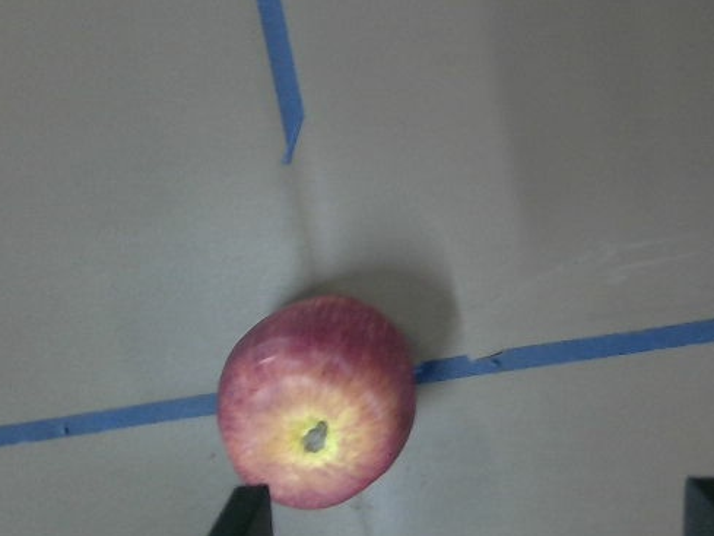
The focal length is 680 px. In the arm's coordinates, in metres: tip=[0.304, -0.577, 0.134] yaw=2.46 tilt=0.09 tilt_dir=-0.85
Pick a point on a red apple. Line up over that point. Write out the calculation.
Red apple: at (319, 397)
Spot straight below the gripper: (480, 356)
Error right in the image ≈ -0.056 m
Error up in the image ≈ -0.001 m
Image right, in the arm's axes = (cos(yaw), sin(yaw)) = (cos(2.46), sin(2.46)) = (-0.777, 0.630)
Image up, in the arm's axes = (-sin(yaw), cos(yaw)) = (-0.630, -0.777)
Move = error right * image right + error up * image up = -0.056 * (-0.777, 0.630) + (-0.001) * (-0.630, -0.777) = (0.044, -0.035) m
Goal = tip + move = (0.304, -0.577) + (0.044, -0.035) = (0.348, -0.612) m
Length of the move = sqrt(0.044^2 + (-0.035)^2) = 0.056 m
Lined up before moving (within 0.02 m)? 0.056 >= 0.02, so no
